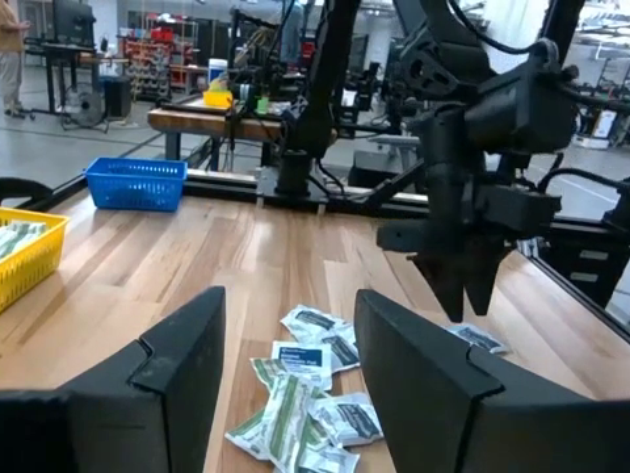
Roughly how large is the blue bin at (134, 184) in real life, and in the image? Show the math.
Real size: about 14.1 cm
Edges: (88, 182), (181, 186)
Size in the image = sqrt((181 - 88)^2 + (186 - 182)^2) = 93 px
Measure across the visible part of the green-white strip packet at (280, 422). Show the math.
Real size: about 3.0 cm
Edges: (262, 418), (303, 427)
Size in the image = sqrt((303 - 262)^2 + (427 - 418)^2) = 42 px
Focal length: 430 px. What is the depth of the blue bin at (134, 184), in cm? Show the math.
Distance from the camera = focal length * real size / size in the image = 430 * 14.1 / 93 = 65.2 cm
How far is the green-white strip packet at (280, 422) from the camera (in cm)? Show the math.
Distance from the camera = focal length * real size / size in the image = 430 * 3.0 / 42 = 30.7 cm
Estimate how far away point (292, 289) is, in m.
0.489
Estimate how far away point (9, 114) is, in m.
4.360
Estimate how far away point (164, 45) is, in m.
3.881
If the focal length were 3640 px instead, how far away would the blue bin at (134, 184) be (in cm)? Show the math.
Distance from the camera = focal length * real size / size in the image = 3640 * 14.1 / 93 = 551.9 cm
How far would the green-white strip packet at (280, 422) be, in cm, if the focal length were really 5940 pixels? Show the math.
Distance from the camera = focal length * real size / size in the image = 5940 * 3.0 / 42 = 424.3 cm
